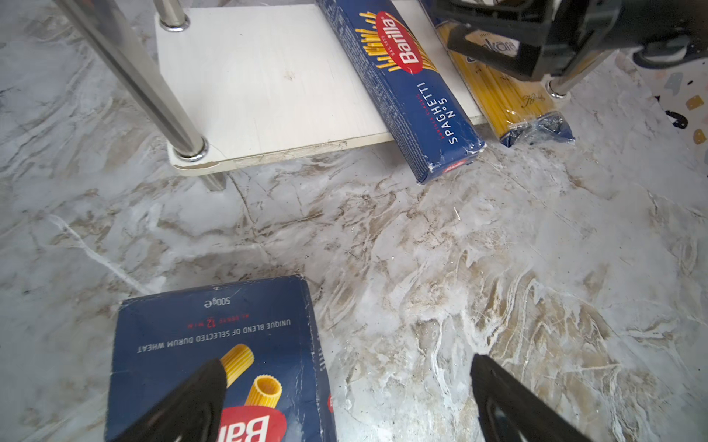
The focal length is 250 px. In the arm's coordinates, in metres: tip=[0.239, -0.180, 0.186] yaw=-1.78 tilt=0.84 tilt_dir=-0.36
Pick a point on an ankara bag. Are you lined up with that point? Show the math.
Ankara bag: at (502, 99)
Where the gripper would land if it went straight down: (321, 344)
Error right in the picture ≈ 0.193 m
Error up in the picture ≈ 0.247 m
Picture right, in the arm's axes = (cos(yaw), sin(yaw)) = (cos(-1.78), sin(-1.78)) = (-0.208, -0.978)
Picture up, in the arm's axes = (-sin(yaw), cos(yaw)) = (0.978, -0.208)
Move = error right × picture right + error up × picture up = 0.193 × (-0.208, -0.978) + 0.247 × (0.978, -0.208) = (0.201, -0.240) m
Goal = tip + move = (0.239, -0.180) + (0.201, -0.240) = (0.440, -0.420) m
Distance to move = √(0.201² + (-0.240)²) = 0.313 m
Lined up (within 0.02 m)? 0.313 ≥ 0.02, so no
